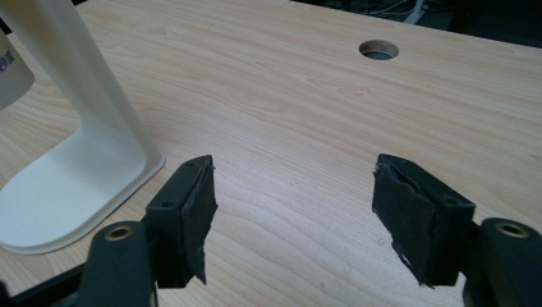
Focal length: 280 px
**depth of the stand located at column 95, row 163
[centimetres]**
approx. 24.6 cm

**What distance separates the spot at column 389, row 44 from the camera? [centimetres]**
approx. 36.5 cm

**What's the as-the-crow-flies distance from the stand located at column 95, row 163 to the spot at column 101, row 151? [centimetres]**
approx. 1.3 cm

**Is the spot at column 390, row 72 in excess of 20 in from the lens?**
no

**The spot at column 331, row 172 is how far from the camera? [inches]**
approx. 9.4 in

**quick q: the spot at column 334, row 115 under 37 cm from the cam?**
yes

